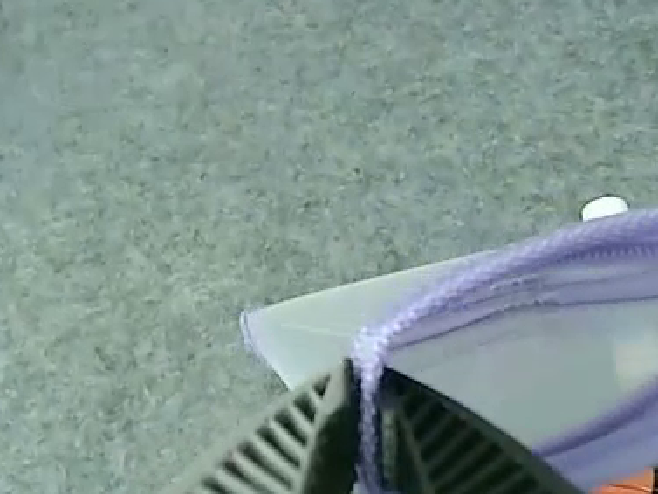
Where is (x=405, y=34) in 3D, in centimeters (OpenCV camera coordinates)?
(4.0, -11.0, 40.7)

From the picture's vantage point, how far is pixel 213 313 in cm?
34.3

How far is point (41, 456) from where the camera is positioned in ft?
1.063

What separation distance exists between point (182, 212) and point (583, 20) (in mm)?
221

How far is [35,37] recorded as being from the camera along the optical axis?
1.475 feet

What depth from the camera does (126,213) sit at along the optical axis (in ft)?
1.240

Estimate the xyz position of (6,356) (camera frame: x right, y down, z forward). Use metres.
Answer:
(-0.135, 0.046, 0.350)

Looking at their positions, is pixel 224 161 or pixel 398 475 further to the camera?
pixel 224 161

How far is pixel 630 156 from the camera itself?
347mm

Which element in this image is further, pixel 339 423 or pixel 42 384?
pixel 42 384

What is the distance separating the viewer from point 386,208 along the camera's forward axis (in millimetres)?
355

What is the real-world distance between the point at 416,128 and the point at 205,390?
0.508 feet

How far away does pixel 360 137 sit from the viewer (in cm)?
37.8

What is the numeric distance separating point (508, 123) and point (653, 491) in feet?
0.587

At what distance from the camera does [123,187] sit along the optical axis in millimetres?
386

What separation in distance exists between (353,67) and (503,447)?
0.318 meters

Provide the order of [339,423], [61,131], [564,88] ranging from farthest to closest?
[61,131]
[564,88]
[339,423]

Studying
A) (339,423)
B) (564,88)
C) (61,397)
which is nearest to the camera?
(339,423)

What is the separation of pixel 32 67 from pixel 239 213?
0.156 meters

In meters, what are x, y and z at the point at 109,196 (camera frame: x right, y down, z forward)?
(-0.102, -0.024, 0.385)

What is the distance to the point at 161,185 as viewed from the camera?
0.383m

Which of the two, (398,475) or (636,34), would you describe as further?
(636,34)

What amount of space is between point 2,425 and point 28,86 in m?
0.184
